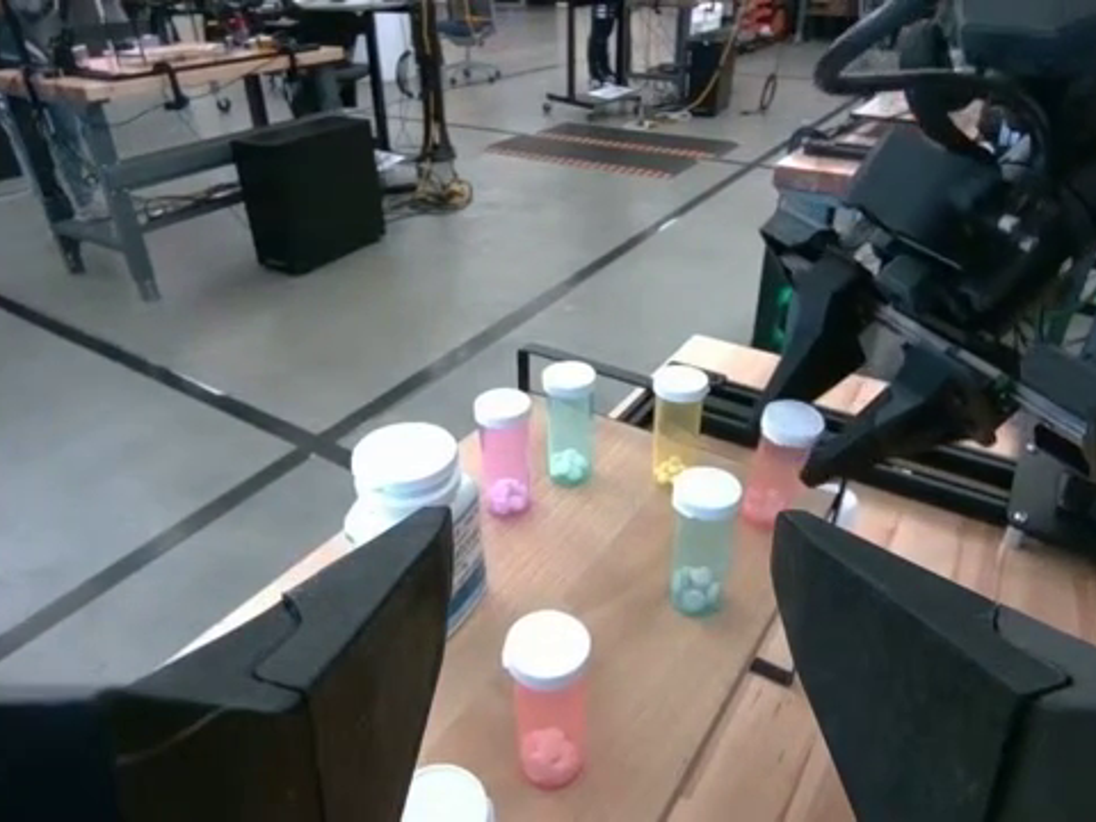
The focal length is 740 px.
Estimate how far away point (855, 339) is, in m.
0.34
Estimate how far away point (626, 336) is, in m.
2.68
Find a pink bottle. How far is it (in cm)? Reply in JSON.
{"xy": [791, 418], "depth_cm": 33.8}
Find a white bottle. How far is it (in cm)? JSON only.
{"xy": [409, 478], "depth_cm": 26.3}
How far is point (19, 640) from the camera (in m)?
1.54
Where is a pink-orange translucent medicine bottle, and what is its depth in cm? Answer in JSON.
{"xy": [546, 640], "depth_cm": 22.8}
